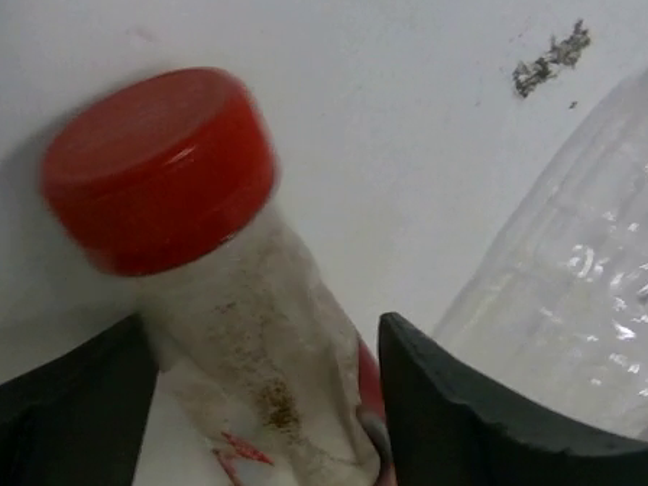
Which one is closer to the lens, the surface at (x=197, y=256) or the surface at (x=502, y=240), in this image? The surface at (x=197, y=256)
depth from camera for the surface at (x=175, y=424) 174 millimetres
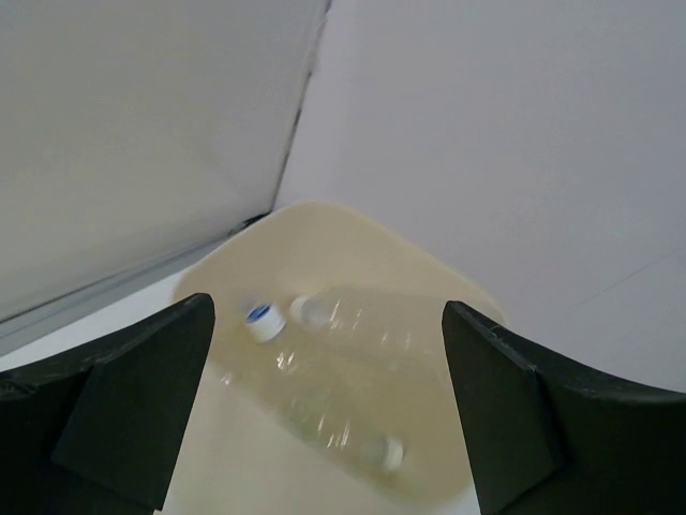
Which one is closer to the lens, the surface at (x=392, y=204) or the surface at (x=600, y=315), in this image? The surface at (x=600, y=315)
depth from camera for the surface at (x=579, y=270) 509 millimetres
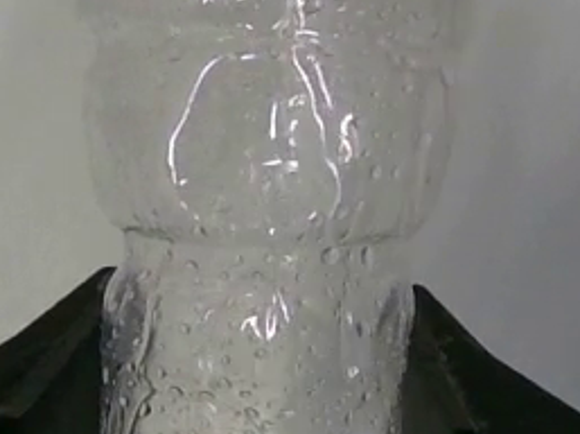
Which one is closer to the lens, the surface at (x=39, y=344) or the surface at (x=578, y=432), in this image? The surface at (x=578, y=432)
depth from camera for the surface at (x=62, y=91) 296 millimetres
